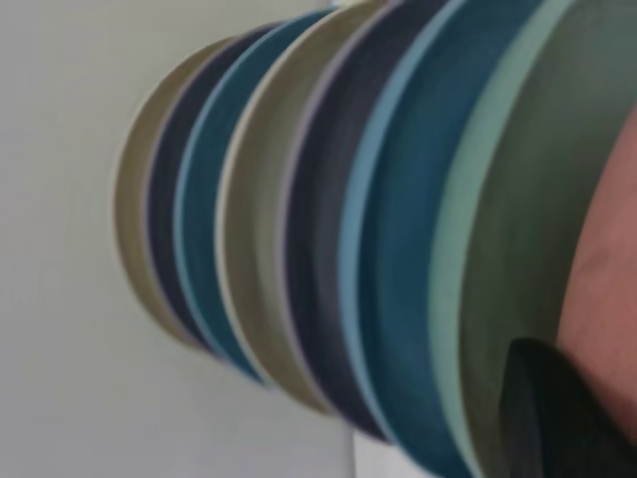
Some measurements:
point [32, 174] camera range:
40.3 centimetres
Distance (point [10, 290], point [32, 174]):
7.7 centimetres
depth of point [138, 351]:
44.5 centimetres
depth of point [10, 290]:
40.3 centimetres
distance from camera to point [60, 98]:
40.7 centimetres
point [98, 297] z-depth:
42.9 centimetres
